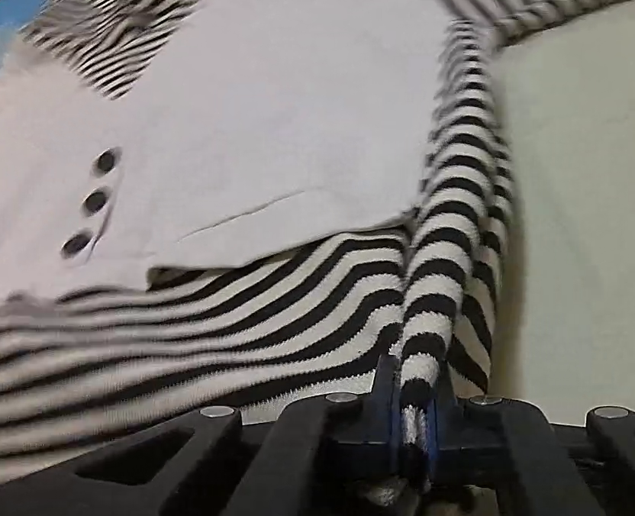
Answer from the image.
Input: Which of the surface at (373, 496) and the surface at (601, 182) is at the front, depth-wise?
Output: the surface at (373, 496)
Input: Which of the surface at (223, 2) and the surface at (592, 218) is at the front, depth-wise?
Output: the surface at (592, 218)
Input: Which of the surface at (367, 70) and the surface at (312, 493) is at the front, depth-wise?
Output: the surface at (312, 493)
Input: Need depth of the surface at (561, 335) from the camera. Report lengths in meters.
Output: 0.215 m
Input: how far the surface at (601, 182) from the surface at (373, 496)
Report lengths in meters.
Output: 0.217 m
